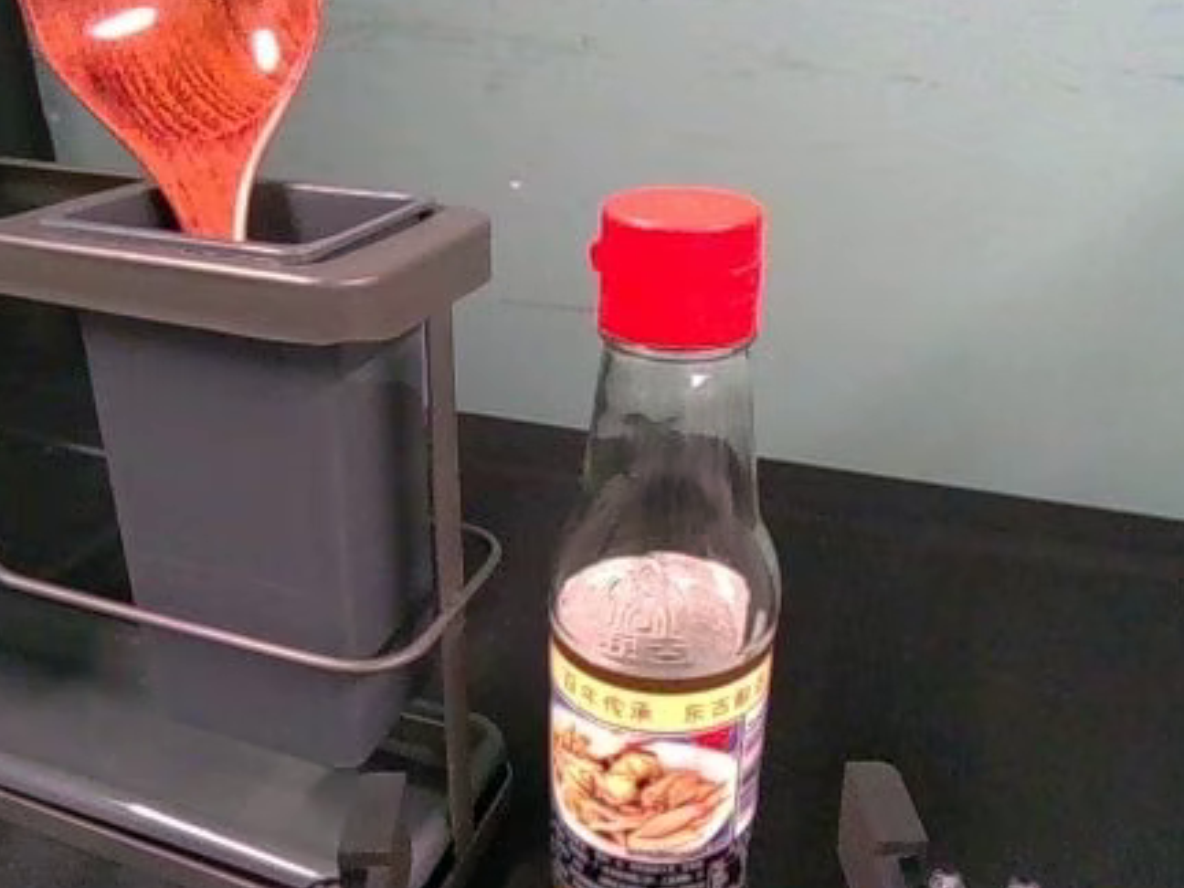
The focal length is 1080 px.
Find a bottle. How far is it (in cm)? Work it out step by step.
Position in the image: (667, 568)
Edge pixels: (554, 582), (776, 582)
Span in the image = 776 − 554 = 222 px
True span ≈ 4.2 cm
Depth = focal length × true span / span in the image = 1080 × 4.2 / 222 = 20.4 cm
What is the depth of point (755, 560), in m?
0.199
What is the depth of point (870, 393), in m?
0.771
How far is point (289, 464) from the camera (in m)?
0.207
